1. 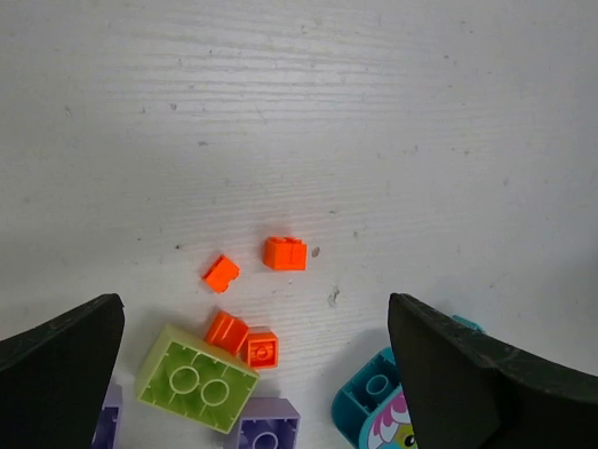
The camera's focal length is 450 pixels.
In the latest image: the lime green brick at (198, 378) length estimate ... 5.1 centimetres
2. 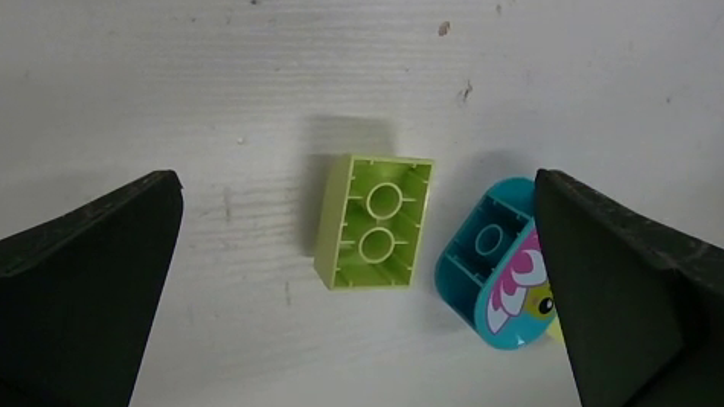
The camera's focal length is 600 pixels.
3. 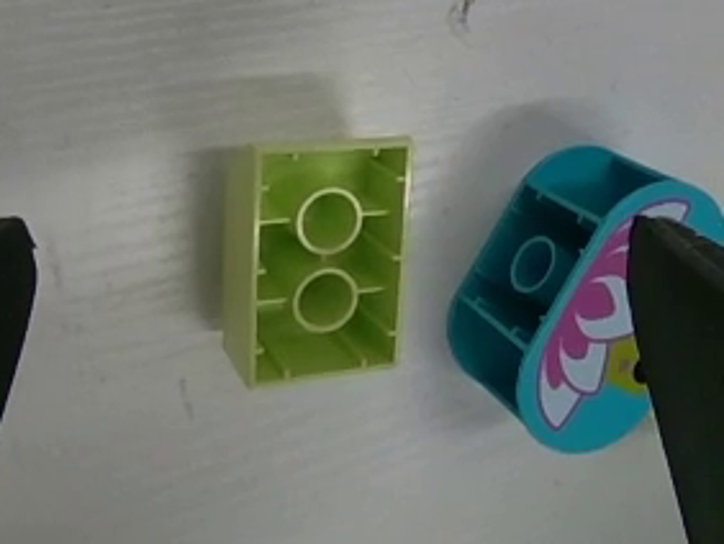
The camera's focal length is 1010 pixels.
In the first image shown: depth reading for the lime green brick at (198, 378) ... 20.1 centimetres
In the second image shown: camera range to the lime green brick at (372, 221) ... 20.4 centimetres
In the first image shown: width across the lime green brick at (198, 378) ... 3.4 centimetres
